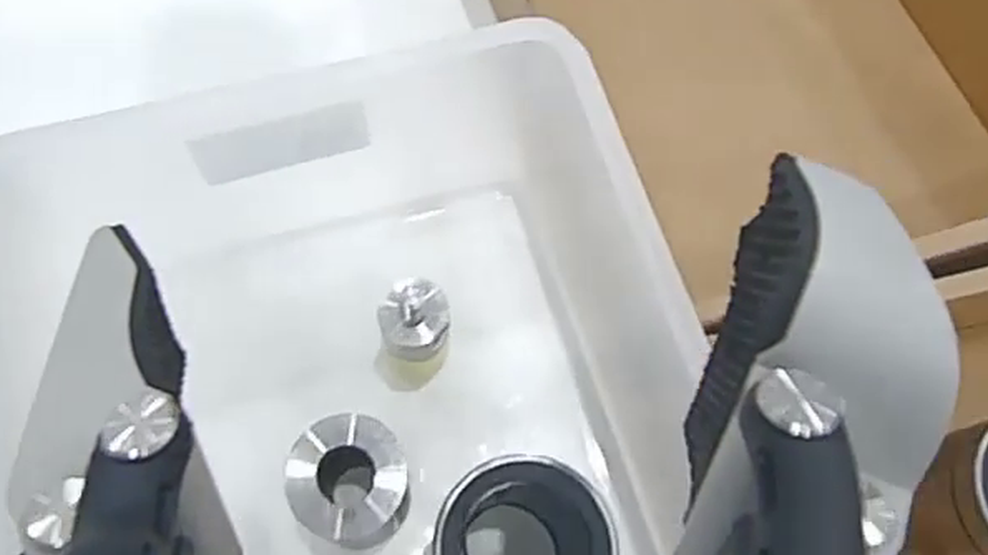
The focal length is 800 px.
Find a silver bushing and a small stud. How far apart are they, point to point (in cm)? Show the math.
Silver bushing: at (346, 484), depth ≈ 25.4 cm
Small stud: at (412, 328), depth ≈ 27.1 cm
Difference in the image plane ≈ 5.2 cm
Depth difference = 27.1 - 25.4 = 1.7 cm
Distance = √(difference in the image plane² + depth difference²) = √(5.2² + 1.7²) = 5.5 cm
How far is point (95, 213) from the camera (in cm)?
27.3
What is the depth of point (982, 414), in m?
0.31
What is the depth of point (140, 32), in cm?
37.6
